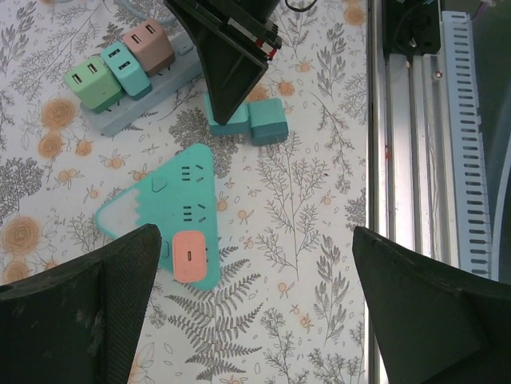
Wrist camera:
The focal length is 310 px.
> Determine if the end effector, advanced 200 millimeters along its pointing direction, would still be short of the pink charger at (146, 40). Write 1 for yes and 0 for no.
1
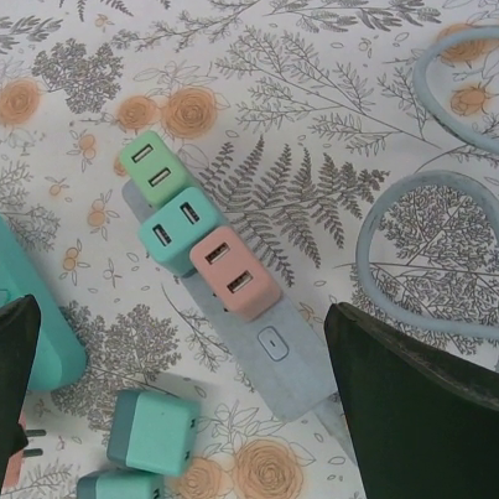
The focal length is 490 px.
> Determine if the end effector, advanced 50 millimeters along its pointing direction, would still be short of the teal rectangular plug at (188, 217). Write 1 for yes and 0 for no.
1
